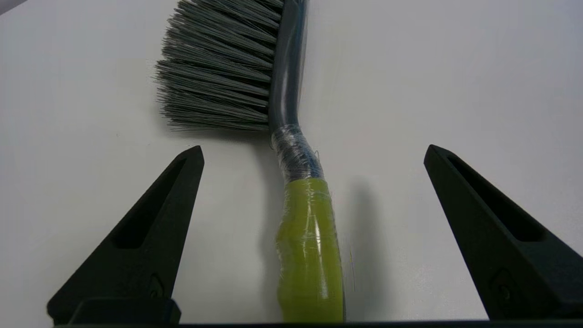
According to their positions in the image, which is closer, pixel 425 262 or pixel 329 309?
pixel 329 309

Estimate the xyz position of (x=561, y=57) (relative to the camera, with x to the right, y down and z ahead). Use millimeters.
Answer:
(189, -79, 207)

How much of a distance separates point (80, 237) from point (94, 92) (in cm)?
10.5

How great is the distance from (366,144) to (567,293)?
13.0cm

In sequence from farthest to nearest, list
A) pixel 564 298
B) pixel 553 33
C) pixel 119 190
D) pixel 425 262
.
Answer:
pixel 553 33
pixel 119 190
pixel 425 262
pixel 564 298

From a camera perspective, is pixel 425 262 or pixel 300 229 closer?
pixel 300 229

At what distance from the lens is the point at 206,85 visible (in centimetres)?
16.7

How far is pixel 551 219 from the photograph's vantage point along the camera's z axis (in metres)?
0.159

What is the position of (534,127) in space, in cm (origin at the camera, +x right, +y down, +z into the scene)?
(15.1, -2.5, 18.4)

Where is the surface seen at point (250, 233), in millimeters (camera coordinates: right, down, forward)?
(-25, 36, 161)

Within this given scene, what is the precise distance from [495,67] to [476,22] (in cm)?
4.6

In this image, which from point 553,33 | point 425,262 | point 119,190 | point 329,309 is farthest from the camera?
point 553,33

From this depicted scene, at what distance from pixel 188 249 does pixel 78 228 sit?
67 millimetres

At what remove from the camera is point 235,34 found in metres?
0.168

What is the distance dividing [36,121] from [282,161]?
7.08 inches

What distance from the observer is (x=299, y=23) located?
167 millimetres

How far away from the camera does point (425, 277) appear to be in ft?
0.489

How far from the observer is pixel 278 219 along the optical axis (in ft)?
0.538

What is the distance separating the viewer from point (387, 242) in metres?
0.157

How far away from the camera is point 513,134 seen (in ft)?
0.598

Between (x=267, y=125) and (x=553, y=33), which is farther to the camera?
(x=553, y=33)

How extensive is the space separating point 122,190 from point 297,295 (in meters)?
0.126

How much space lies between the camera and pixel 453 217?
0.323ft
